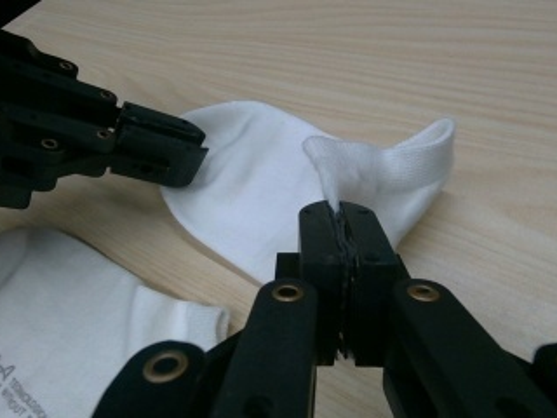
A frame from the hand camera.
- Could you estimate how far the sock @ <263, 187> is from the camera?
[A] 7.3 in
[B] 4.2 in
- [A] 7.3 in
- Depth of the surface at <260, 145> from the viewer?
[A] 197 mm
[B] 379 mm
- [A] 197 mm
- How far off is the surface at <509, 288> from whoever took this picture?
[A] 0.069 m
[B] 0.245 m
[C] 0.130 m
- [C] 0.130 m
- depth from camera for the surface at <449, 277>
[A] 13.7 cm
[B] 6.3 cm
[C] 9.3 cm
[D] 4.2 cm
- [A] 13.7 cm
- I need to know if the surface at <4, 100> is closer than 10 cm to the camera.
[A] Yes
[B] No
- [B] No
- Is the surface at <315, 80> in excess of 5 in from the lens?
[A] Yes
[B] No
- [A] Yes
